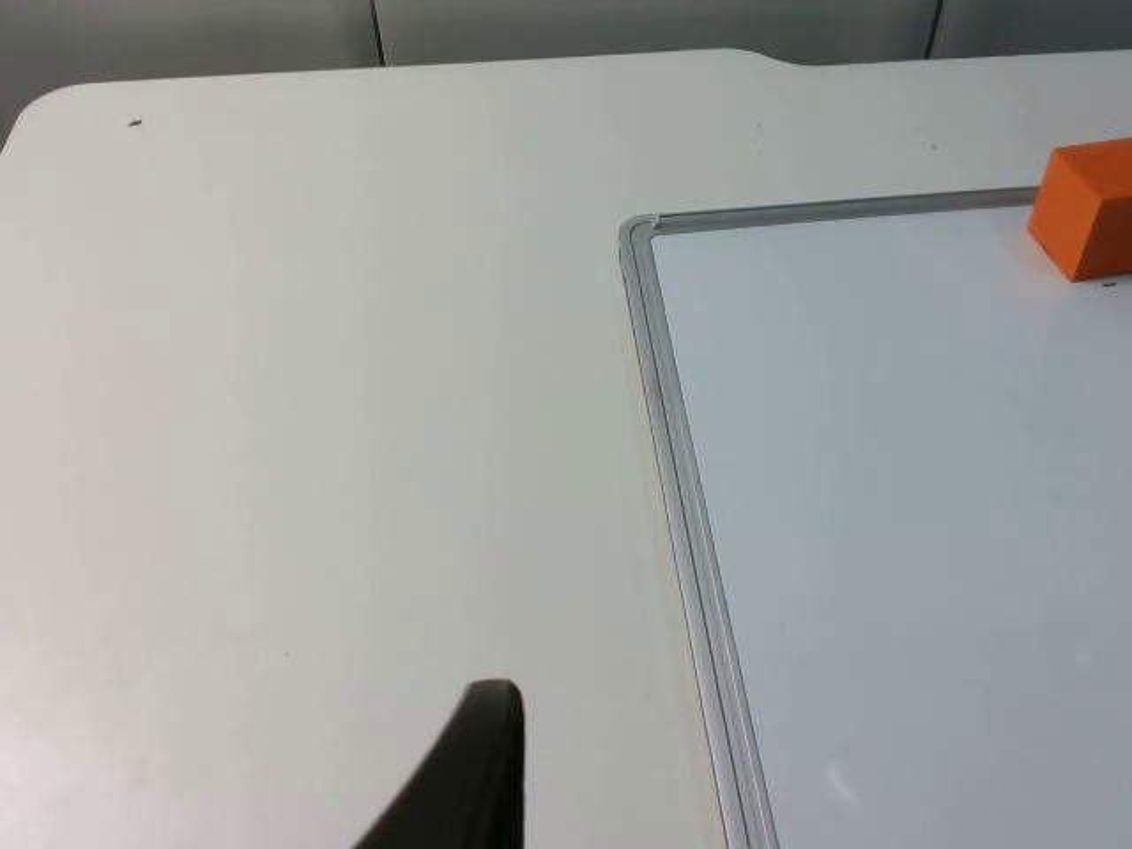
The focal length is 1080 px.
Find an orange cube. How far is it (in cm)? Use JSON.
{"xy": [1086, 207], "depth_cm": 53.8}
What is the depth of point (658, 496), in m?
0.482
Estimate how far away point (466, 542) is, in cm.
47.0
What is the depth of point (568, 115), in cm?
69.3
